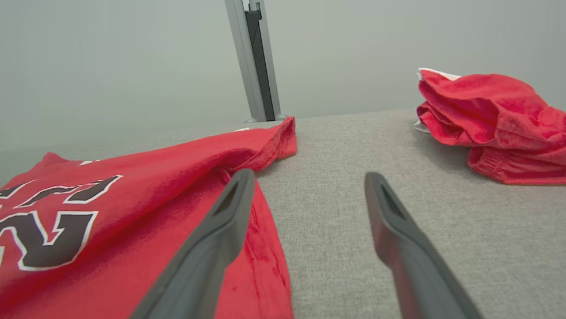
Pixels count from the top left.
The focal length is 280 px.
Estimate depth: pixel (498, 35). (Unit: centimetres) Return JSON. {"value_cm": 58.1}
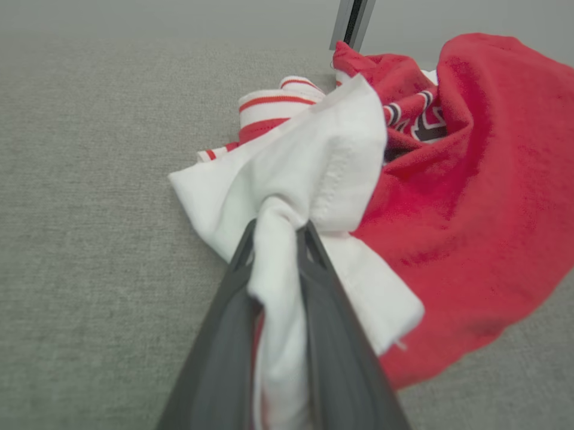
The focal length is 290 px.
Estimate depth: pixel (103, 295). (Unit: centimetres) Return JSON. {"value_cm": 11.4}
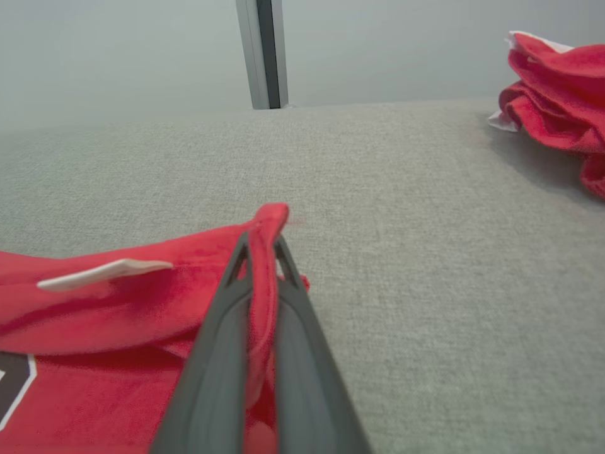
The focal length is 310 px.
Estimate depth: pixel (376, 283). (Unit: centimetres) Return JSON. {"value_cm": 15.3}
